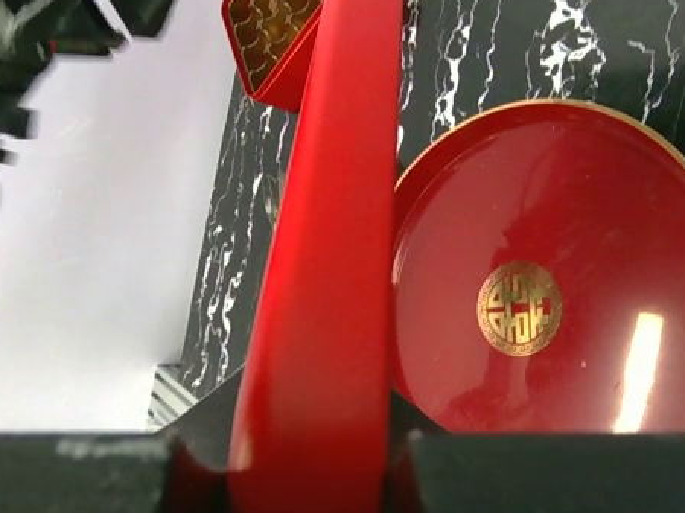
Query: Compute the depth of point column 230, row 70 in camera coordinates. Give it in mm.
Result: 855 mm
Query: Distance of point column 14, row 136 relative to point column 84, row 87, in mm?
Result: 407 mm
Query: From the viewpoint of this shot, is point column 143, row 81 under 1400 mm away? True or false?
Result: true
